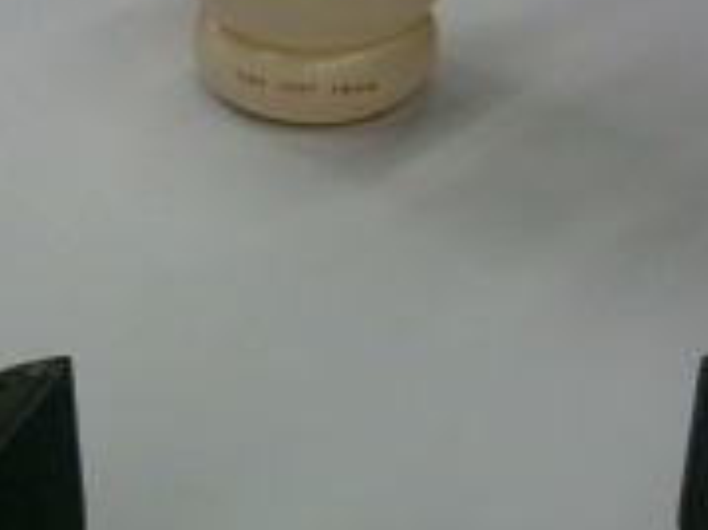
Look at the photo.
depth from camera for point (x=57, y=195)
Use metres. 0.313 metres
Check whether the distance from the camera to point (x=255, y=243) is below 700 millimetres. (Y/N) Y
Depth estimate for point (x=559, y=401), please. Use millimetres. 251 millimetres
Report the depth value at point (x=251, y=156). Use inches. 13.3 inches
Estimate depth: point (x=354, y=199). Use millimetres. 321 millimetres
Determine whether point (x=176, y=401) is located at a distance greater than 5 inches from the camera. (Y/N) Y
